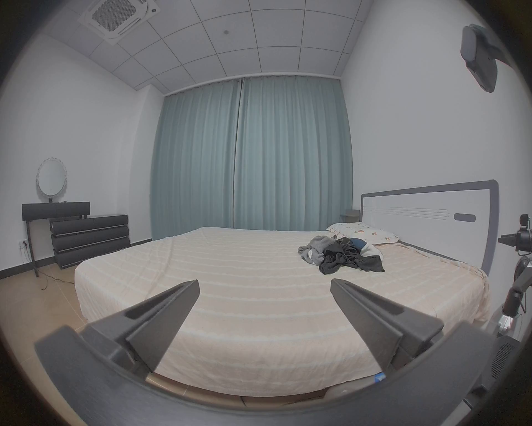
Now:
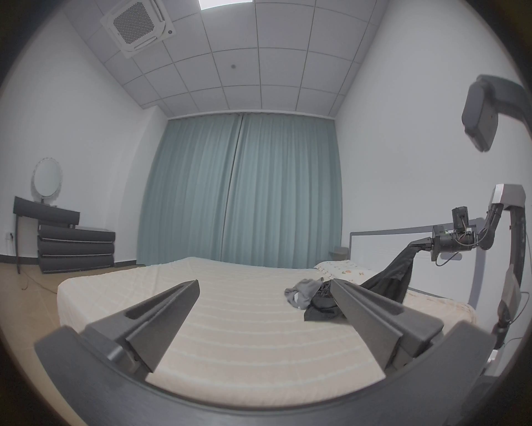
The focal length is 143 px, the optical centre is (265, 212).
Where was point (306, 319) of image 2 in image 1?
[321, 272]
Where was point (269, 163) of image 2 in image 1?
[274, 127]
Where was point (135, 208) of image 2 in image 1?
[144, 189]
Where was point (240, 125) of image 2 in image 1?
[239, 91]
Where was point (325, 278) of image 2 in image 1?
[338, 237]
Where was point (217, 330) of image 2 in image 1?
[233, 286]
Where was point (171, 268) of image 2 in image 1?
[185, 238]
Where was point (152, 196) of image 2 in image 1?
[159, 174]
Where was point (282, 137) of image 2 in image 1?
[286, 99]
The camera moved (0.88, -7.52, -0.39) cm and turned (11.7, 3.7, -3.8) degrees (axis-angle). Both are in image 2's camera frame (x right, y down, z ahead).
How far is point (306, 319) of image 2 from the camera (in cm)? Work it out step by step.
Match in image 1: (321, 272)
Lens distortion: too large to triangulate
Depth ≈ 53.3 cm
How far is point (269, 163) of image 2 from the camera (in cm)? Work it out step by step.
Match in image 1: (274, 127)
Lens distortion: too large to triangulate
Depth ≈ 211.1 cm
